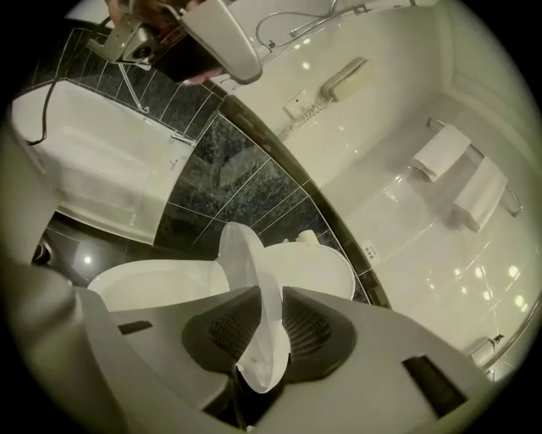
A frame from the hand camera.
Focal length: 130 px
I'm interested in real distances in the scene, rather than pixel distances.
The point at (257, 296) and the point at (179, 282): distance? A rough figure will do. Reply in plain English. The segment joining the point at (257, 296) and the point at (179, 282) has a length of 17 in.
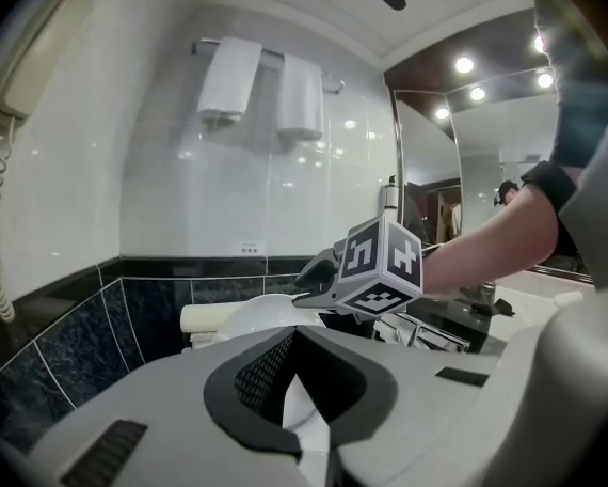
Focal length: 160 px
The point at (184, 311) and the point at (387, 141): distance? A rough figure will do. Reply in plain English. The segment joining the point at (184, 311) and the point at (387, 141) has a length of 45 in.
